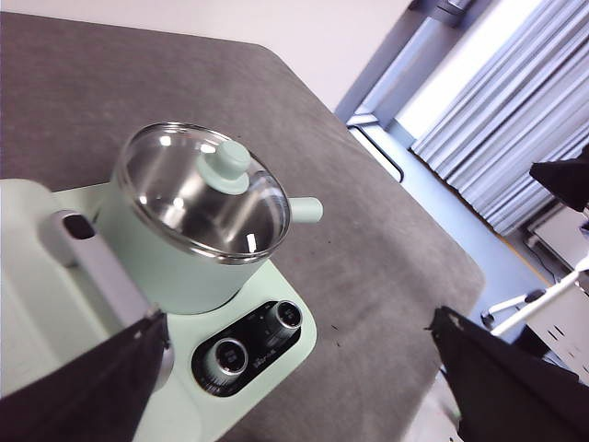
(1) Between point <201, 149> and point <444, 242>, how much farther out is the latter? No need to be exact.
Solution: 52 centimetres.
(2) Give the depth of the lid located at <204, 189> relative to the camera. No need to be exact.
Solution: 35 centimetres.
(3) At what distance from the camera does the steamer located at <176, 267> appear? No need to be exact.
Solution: 33 centimetres.
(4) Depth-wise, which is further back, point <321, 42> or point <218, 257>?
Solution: Point <321, 42>.
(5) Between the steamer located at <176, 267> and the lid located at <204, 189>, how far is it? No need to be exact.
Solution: 7 centimetres.
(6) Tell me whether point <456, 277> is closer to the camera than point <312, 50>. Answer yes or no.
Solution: Yes.
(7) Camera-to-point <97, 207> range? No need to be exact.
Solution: 40 centimetres.
